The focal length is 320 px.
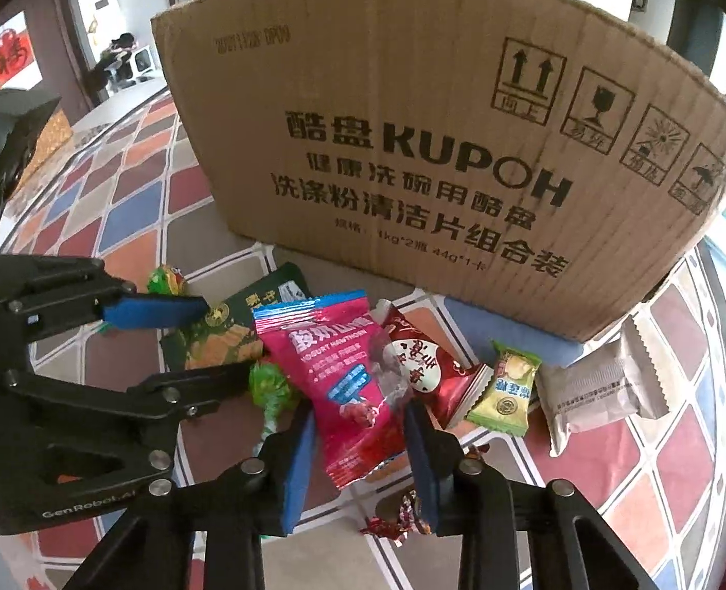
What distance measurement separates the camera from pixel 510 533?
4.5cm

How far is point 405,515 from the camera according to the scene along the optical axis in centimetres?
9.8

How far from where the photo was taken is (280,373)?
0.388ft

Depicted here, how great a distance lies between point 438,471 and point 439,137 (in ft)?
0.316

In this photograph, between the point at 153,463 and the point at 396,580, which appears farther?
the point at 396,580

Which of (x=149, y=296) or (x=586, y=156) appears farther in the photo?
(x=149, y=296)

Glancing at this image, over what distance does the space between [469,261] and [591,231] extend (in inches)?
2.22

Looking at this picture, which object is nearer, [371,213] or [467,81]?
[467,81]

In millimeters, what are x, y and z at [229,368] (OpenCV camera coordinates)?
(-57, 30, 124)

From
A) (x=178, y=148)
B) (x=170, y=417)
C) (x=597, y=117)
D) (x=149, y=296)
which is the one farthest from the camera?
(x=178, y=148)

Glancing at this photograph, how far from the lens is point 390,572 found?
0.306 feet

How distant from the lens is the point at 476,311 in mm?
161

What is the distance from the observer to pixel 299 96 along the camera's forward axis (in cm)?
9.4

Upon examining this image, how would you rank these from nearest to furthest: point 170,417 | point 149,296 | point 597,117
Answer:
point 597,117
point 170,417
point 149,296

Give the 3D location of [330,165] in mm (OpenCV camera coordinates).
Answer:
(-13, -51, 118)

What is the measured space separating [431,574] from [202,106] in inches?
8.76

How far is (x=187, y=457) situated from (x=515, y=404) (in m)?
0.154

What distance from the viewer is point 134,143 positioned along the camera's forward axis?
1.057ft

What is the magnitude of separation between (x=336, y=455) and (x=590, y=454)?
12.9 centimetres

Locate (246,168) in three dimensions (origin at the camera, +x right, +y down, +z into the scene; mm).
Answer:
(-54, -61, 135)

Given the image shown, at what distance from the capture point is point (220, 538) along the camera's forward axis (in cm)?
4.4

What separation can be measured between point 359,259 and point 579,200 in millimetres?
111

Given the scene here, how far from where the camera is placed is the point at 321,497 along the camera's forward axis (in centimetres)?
11.3
